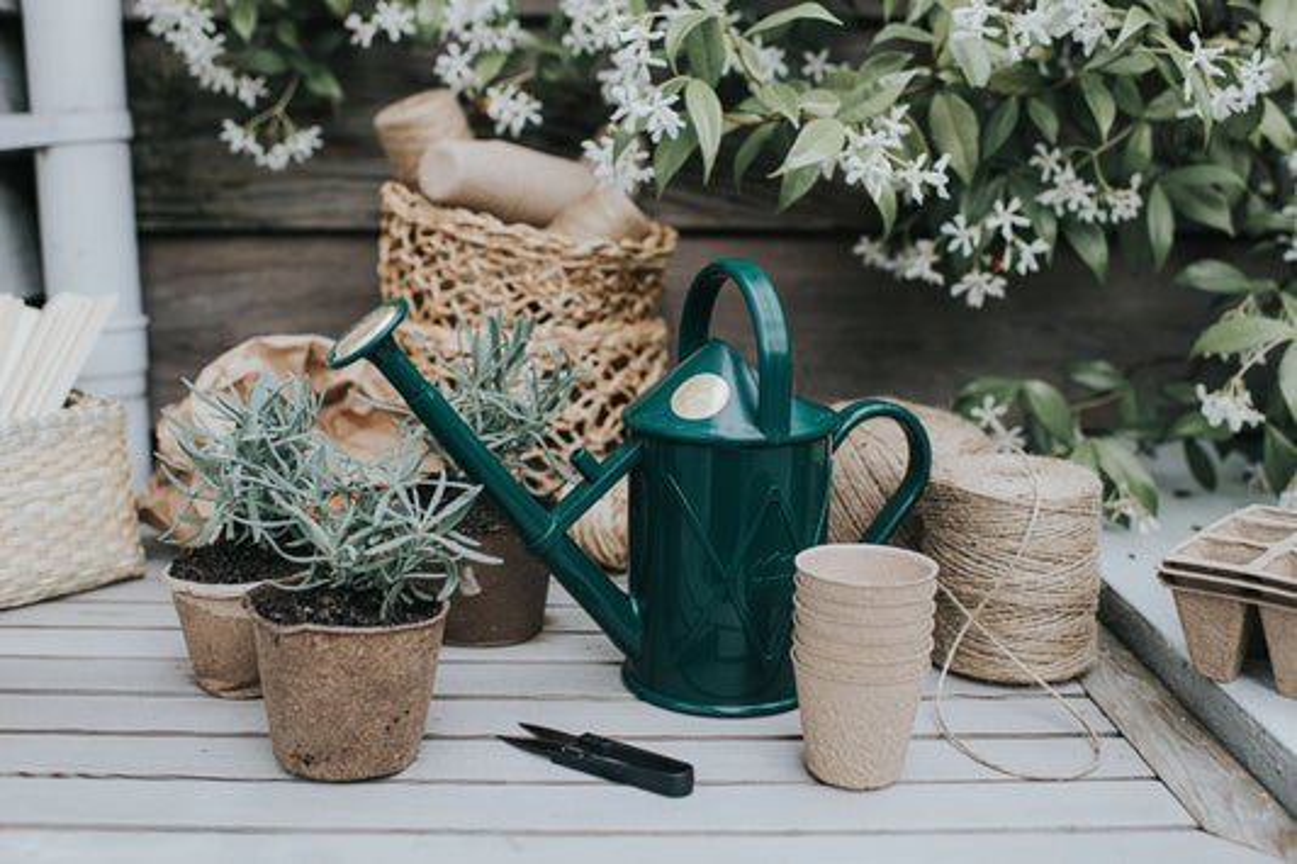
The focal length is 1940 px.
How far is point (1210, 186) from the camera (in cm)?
121.0
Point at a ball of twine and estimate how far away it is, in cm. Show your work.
Position in the image: (1015, 565)
Endpoints: (1006, 453), (1023, 682)
Apparent size = sqrt((1023 - 1006)**2 + (682 - 453)**2) = 230 px
Physical size ~ 11.9 cm
Depth = focal length * physical size / apparent size = 1940 * 11.9 / 230 = 100.4 cm
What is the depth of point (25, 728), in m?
0.946
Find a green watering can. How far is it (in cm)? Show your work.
Position in the image: (689, 502)
Endpoints: (388, 303), (792, 575)
Apparent size = sqrt((792 - 388)**2 + (575 - 303)**2) = 487 px
Physical size ~ 24.2 cm
Depth = focal length * physical size / apparent size = 1940 * 24.2 / 487 = 96.4 cm
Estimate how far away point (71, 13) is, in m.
1.208
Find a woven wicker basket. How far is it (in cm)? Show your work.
Position in the image: (538, 288)
Endpoints: (383, 227), (665, 371)
Apparent size = sqrt((665 - 383)**2 + (371 - 227)**2) = 317 px
Physical size ~ 19.2 cm
Depth = focal length * physical size / apparent size = 1940 * 19.2 / 317 = 117.5 cm
